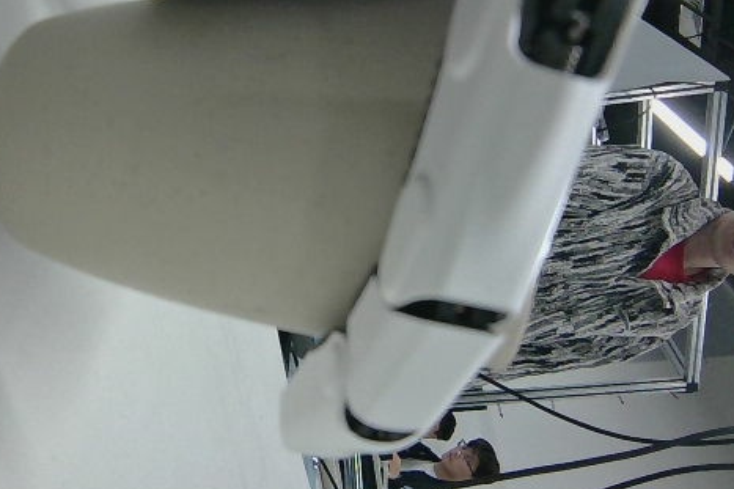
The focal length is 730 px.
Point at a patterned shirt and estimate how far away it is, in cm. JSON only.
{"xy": [635, 203], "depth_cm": 142.3}
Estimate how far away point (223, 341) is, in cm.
38.2
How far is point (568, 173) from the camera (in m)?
0.080
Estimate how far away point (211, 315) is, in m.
0.364
